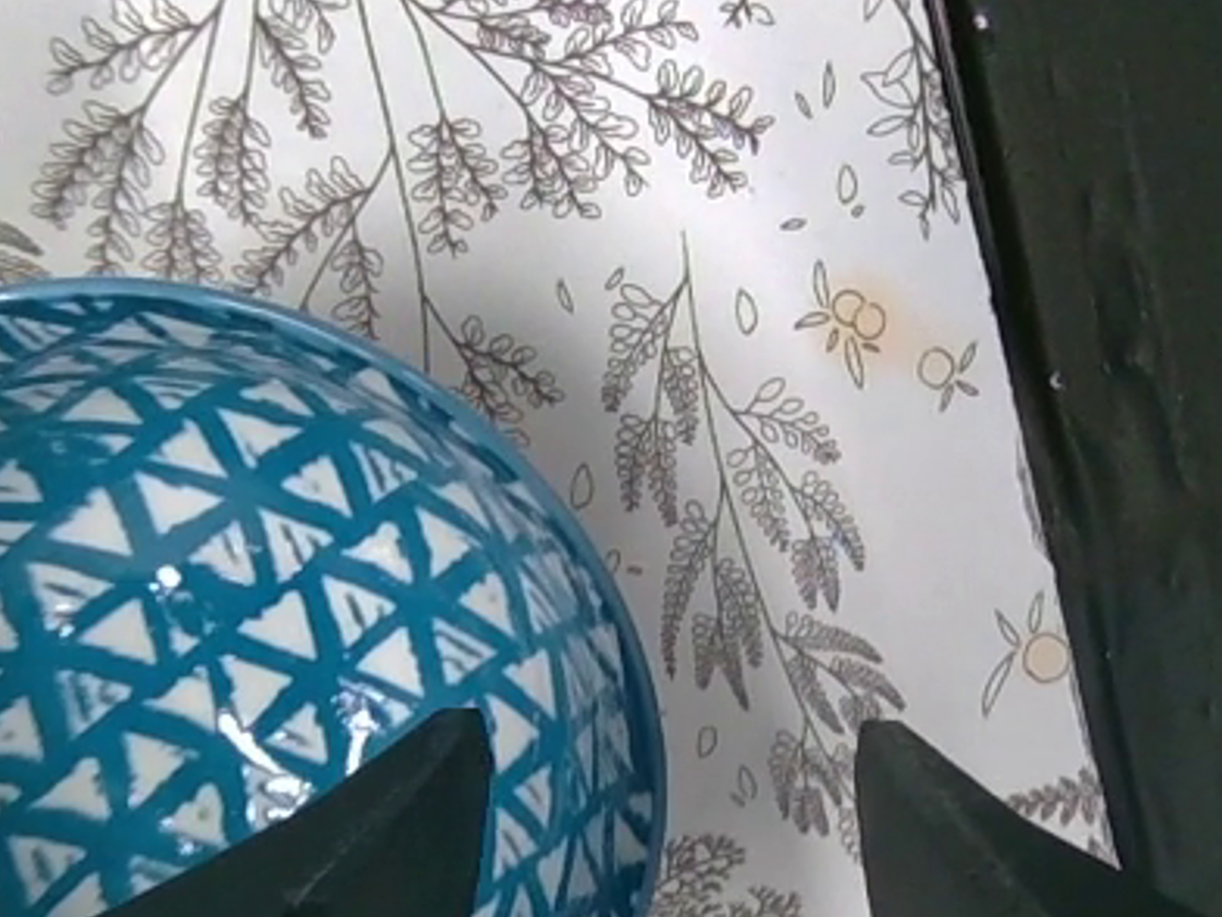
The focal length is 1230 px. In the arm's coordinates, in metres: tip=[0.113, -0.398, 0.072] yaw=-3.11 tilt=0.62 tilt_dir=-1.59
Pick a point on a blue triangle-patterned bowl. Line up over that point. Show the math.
Blue triangle-patterned bowl: at (91, 569)
Spot straight below the gripper: (668, 742)
Gap right in the picture ≈ -0.083 m
Gap up in the picture ≈ 0.014 m
Picture right, in the arm's axes = (cos(yaw), sin(yaw)) = (cos(-3.11), sin(-3.11)) = (-1.000, -0.032)
Picture up, in the arm's axes = (-sin(yaw), cos(yaw)) = (0.032, -1.000)
Move = gap right * picture right + gap up * picture up = -0.083 * (-1.000, -0.032) + 0.014 * (0.032, -1.000) = (0.083, -0.011) m
Target = tip + move = (0.113, -0.398) + (0.083, -0.011) = (0.196, -0.409) m
Distance to move = sqrt(0.083^2 + (-0.011)^2) = 0.084 m
Lined up to begin with (within 0.02 m)? 0.084 >= 0.02, so no
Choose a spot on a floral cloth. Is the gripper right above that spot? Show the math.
Floral cloth: at (568, 116)
Spot straight below the gripper: (668, 742)
Gap right in the picture ≈ -0.014 m
Gap up in the picture ≈ 0.077 m
Picture right, in the arm's axes = (cos(yaw), sin(yaw)) = (cos(-3.11), sin(-3.11)) = (-1.000, -0.032)
Picture up, in the arm's axes = (-sin(yaw), cos(yaw)) = (0.032, -1.000)
Move = gap right * picture right + gap up * picture up = -0.014 * (-1.000, -0.032) + 0.077 * (0.032, -1.000) = (0.016, -0.077) m
Target = tip + move = (0.113, -0.398) + (0.016, -0.077) = (0.129, -0.475) m
Distance to move = sqrt(0.016^2 + (-0.077)^2) = 0.079 m
Lined up (within 0.02 m)? 0.079 >= 0.02, so no
